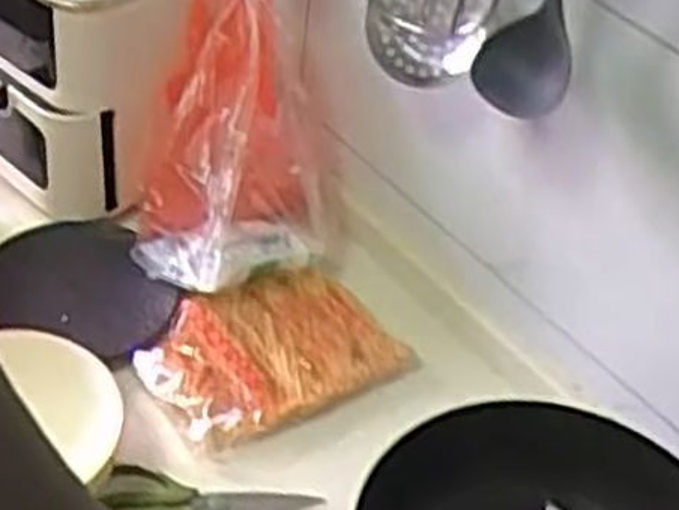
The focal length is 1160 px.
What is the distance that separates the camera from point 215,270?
1203mm

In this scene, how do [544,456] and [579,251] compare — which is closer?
[544,456]

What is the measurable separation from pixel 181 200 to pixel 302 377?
0.803 feet

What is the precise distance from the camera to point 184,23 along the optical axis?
49.53 inches

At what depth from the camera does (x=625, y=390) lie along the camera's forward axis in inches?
43.07

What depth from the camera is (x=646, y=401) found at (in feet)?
3.51

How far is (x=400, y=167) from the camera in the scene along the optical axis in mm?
1289

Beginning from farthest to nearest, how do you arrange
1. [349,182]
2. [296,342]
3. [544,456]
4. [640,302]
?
[349,182]
[296,342]
[640,302]
[544,456]

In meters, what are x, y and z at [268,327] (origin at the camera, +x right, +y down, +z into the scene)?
(-0.074, 0.075, 1.200)

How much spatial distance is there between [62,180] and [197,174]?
15.9 cm

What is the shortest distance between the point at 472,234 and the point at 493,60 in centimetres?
28.9

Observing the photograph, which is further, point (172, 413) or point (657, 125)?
point (172, 413)

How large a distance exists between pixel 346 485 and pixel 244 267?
0.31m

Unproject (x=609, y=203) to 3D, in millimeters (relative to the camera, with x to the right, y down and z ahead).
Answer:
(240, -46, 1058)

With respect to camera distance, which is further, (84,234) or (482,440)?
(84,234)

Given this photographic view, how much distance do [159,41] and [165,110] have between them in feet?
0.24

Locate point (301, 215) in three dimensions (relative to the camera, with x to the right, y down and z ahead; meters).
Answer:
(-0.042, -0.043, 1.274)

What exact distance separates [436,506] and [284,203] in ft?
1.33

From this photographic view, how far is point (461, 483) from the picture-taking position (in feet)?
3.16

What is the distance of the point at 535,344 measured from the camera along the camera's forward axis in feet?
3.86

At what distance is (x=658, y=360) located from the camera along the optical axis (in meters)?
1.06

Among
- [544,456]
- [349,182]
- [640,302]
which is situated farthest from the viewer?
[349,182]

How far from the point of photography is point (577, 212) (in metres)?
1.10
